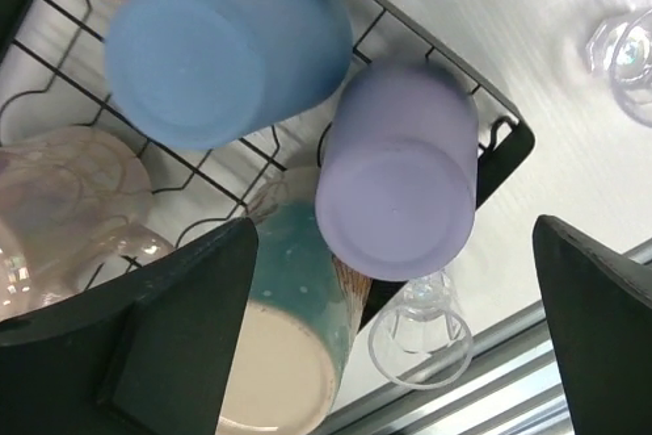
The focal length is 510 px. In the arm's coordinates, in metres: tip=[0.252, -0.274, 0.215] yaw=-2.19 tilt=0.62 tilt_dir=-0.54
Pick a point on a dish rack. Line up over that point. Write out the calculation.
Dish rack: at (34, 37)
Spot straight below the gripper: (401, 187)
Offset right in the image ≈ -0.240 m
Offset up in the image ≈ 0.055 m
Image right, in the arm's axes = (cos(yaw), sin(yaw)) = (cos(-2.19), sin(-2.19)) = (-0.580, -0.814)
Image up, in the arm's axes = (-sin(yaw), cos(yaw)) = (0.814, -0.580)
Move = offset right × image right + offset up × image up = -0.240 × (-0.580, -0.814) + 0.055 × (0.814, -0.580) = (0.184, 0.163) m
Goal = tip + move = (0.252, -0.274) + (0.184, 0.163) = (0.436, -0.111) m
Distance to move = √(0.184² + 0.163²) = 0.246 m
Lined up already (within 0.02 m)? 0.246 ≥ 0.02, so no
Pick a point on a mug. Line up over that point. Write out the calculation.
Mug: at (306, 304)
Spot straight below the gripper: (401, 187)
Offset right in the image ≈ -0.039 m
Offset up in the image ≈ -0.052 m
Image right, in the arm's axes = (cos(yaw), sin(yaw)) = (cos(-2.19), sin(-2.19)) = (-0.580, -0.814)
Image up, in the arm's axes = (-sin(yaw), cos(yaw)) = (0.814, -0.580)
Move = offset right × image right + offset up × image up = -0.039 × (-0.580, -0.814) + (-0.052) × (0.814, -0.580) = (-0.020, 0.062) m
Goal = tip + move = (0.252, -0.274) + (-0.020, 0.062) = (0.232, -0.212) m
Distance to move = √((-0.020)² + 0.062²) = 0.065 m
Lined up already (within 0.02 m)? 0.065 ≥ 0.02, so no
